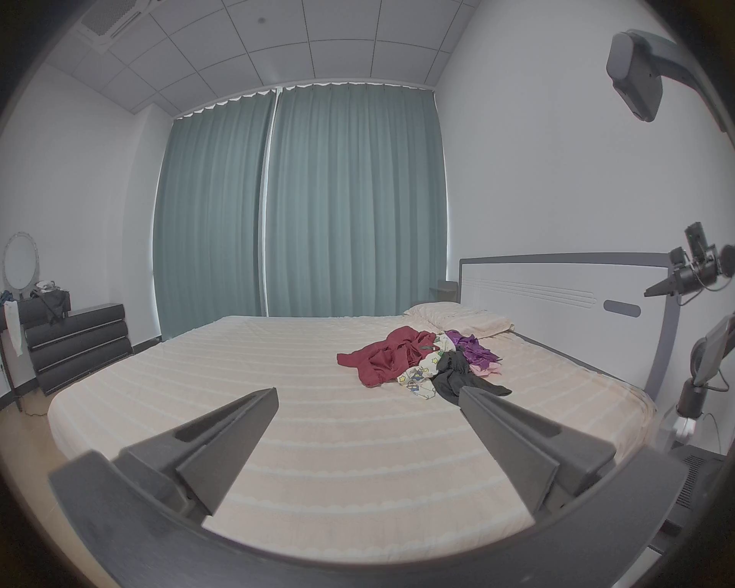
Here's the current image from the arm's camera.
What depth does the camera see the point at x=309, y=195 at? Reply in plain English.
The depth of the point at x=309, y=195 is 1.71 m.
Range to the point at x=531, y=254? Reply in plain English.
The z-distance from the camera to the point at x=531, y=254 is 0.84 m.
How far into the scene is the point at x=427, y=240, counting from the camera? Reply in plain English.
Seen from the camera, the point at x=427, y=240 lies at a depth of 1.87 m.
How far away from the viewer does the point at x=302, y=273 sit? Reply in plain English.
Relative to the camera, the point at x=302, y=273 sits at a depth of 1.80 m.
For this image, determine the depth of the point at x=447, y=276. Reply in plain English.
The camera's distance to the point at x=447, y=276 comes out to 1.89 m.
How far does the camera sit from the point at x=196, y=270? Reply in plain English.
The distance between the lens and the point at x=196, y=270 is 1.70 m.
